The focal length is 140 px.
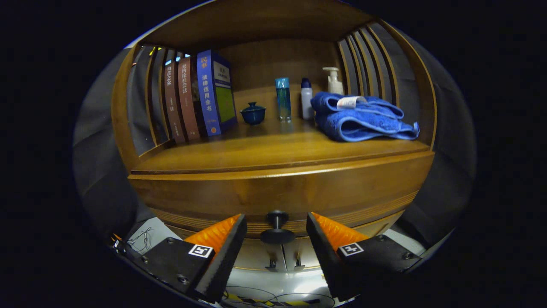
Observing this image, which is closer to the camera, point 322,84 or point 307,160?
point 307,160

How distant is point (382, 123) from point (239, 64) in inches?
18.86

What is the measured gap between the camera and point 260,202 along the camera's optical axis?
14.0 centimetres

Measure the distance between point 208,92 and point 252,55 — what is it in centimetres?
25.6

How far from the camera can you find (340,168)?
0.410 feet

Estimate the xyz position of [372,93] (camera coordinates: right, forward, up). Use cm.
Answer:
(26.3, 27.3, 20.8)

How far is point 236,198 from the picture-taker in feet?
0.455

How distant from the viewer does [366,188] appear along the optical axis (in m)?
0.134

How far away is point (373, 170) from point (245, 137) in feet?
0.683

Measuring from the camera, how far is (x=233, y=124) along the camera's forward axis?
0.421 m

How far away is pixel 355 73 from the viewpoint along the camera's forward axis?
303 mm

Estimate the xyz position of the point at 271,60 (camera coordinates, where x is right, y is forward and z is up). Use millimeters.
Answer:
(-18, 363, 387)

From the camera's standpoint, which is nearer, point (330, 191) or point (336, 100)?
point (330, 191)

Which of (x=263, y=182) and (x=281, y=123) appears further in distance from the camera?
(x=281, y=123)

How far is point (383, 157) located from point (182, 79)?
444 millimetres

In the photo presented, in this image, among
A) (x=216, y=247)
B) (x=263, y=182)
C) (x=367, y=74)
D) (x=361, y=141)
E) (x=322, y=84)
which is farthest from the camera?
(x=322, y=84)

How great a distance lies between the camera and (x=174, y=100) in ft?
0.850

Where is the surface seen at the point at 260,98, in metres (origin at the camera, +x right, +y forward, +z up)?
(-0.055, 0.435, 0.239)

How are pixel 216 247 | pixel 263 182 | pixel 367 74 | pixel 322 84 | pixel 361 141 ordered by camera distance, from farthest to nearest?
pixel 322 84
pixel 367 74
pixel 361 141
pixel 263 182
pixel 216 247

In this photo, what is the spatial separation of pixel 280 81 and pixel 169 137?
0.352 m

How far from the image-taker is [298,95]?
42.3cm

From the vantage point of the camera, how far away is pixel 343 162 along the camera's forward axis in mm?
133

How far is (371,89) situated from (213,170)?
423mm
